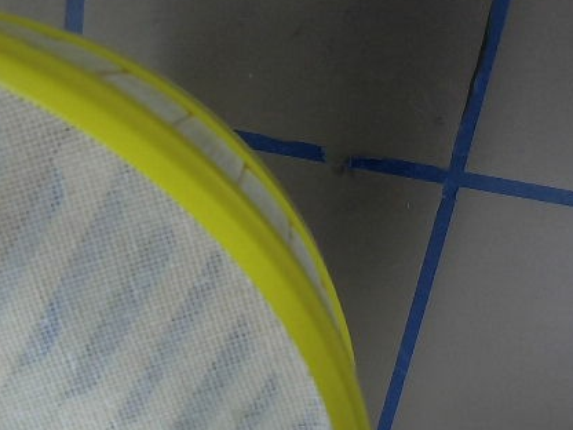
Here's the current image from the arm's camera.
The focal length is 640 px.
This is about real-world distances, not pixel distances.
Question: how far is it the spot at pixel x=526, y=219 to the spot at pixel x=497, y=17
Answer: 12.8 centimetres

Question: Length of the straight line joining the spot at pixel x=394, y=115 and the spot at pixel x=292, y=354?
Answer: 25.8 centimetres

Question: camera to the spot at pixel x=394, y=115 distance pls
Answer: 38.5 centimetres

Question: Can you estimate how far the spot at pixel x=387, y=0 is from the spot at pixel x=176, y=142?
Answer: 28.6 centimetres

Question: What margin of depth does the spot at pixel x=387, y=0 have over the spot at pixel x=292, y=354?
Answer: 21.2 centimetres

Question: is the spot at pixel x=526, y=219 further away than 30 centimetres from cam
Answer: yes

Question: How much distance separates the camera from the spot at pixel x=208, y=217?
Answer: 11.3 centimetres

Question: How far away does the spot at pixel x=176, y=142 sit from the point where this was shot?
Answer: 11.4 centimetres

